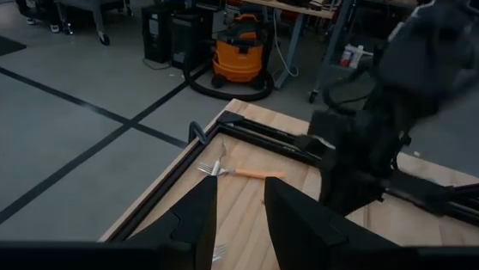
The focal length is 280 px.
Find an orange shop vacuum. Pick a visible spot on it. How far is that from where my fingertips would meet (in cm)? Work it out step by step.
Where the fingertips would meet: at (246, 192), depth: about 11.0 cm
Orange shop vacuum: at (240, 46), depth: about 254.3 cm
Ahead = object depth - fingertip depth = 254.3 - 11.0 = 243.3 cm
Right of the fingertips: about 17.4 cm
Down from the fingertips: about -90.4 cm
Total distance = sqrt(ahead^2 + right^2 + down^2) = sqrt(243.3^2 + 17.4^2 + (-90.4)^2) = 260.1 cm
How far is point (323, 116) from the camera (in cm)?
30.4
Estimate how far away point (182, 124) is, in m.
2.235
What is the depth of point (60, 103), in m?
2.320
